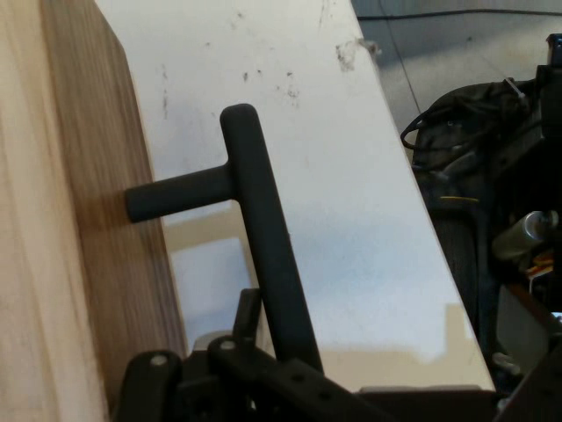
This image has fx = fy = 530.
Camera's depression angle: 77 degrees
